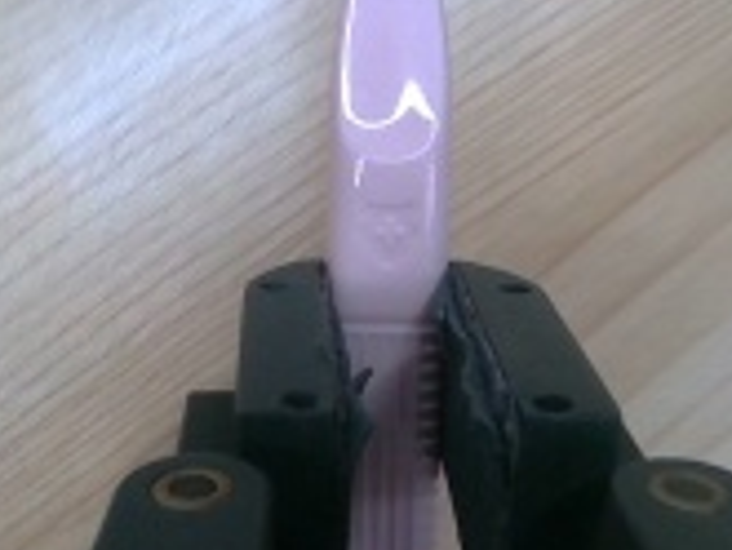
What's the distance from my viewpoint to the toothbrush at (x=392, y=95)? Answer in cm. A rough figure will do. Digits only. 11
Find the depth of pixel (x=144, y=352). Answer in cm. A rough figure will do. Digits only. 13
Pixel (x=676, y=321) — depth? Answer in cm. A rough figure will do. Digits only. 15
